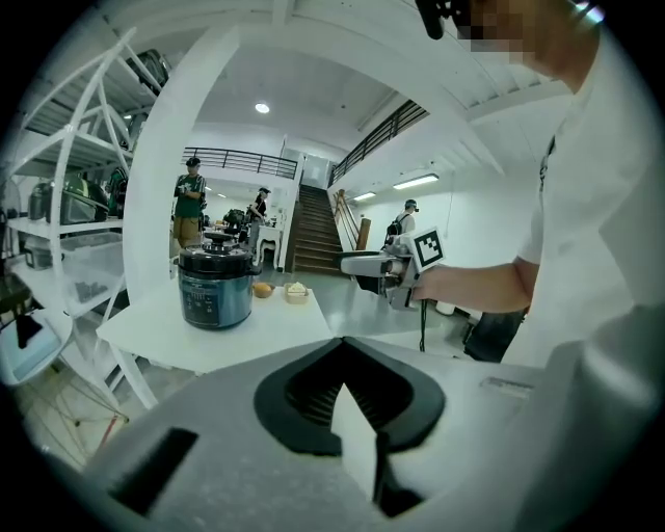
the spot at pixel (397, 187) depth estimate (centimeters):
328.1
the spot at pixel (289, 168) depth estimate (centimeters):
564.2
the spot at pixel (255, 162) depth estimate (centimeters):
505.9
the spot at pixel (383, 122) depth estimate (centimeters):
278.1
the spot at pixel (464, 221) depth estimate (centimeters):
227.4
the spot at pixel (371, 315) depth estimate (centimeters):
186.0
